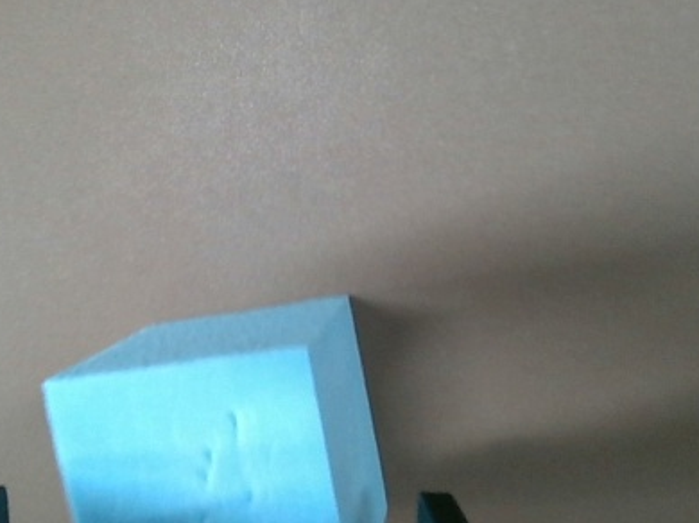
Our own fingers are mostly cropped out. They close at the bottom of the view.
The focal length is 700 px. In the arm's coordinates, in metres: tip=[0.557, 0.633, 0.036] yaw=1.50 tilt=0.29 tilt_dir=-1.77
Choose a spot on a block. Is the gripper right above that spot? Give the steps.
Block: at (217, 493)
Where the gripper would land: (218, 505)
Offset right in the picture ≈ 0.011 m
Offset up in the picture ≈ 0.018 m
Picture right, in the arm's axes = (cos(yaw), sin(yaw)) = (cos(1.50), sin(1.50)) = (0.071, 0.997)
Picture up, in the arm's axes = (-sin(yaw), cos(yaw)) = (-0.997, 0.071)
Move = offset right · picture right + offset up · picture up = 0.011 · (0.071, 0.997) + 0.018 · (-0.997, 0.071) = (-0.017, 0.012) m
Target = tip + move = (0.557, 0.633) + (-0.017, 0.012) = (0.540, 0.645) m
Distance to move = √((-0.017)² + 0.012²) = 0.021 m
Lined up (within 0.02 m)? 0.021 ≥ 0.02, so no
